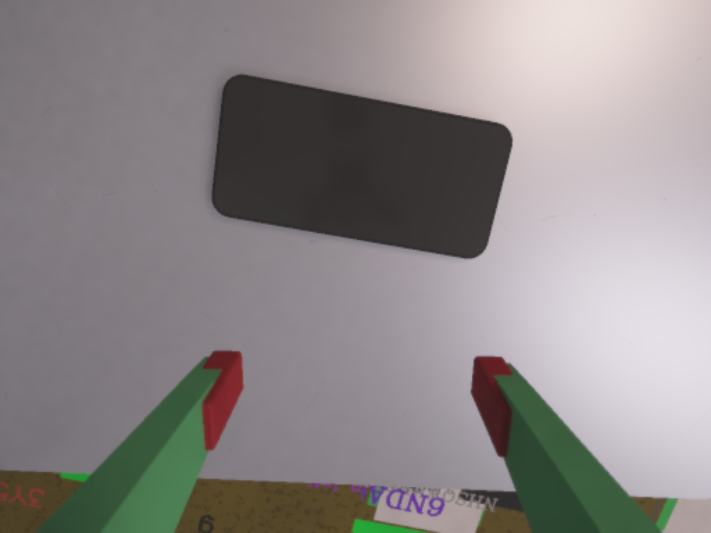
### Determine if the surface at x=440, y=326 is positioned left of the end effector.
No

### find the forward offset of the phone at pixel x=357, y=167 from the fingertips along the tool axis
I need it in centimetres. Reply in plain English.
Depth-wise, along the approach, the phone at pixel x=357, y=167 lies in front of the fingers by 14.6cm.

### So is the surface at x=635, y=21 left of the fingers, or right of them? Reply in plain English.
Relative to the gripper, the surface at x=635, y=21 is on the right.

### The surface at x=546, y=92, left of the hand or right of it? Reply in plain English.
Relative to the end effector, the surface at x=546, y=92 falls on the right.

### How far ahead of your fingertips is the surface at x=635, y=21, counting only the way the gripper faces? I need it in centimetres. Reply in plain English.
Along where the gripper points, the separation between its tips and the surface at x=635, y=21 is 15.9cm.

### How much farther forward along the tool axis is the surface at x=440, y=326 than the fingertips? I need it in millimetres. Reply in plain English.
The along-axis distance from the fingertips to the surface at x=440, y=326 works out to 153mm.

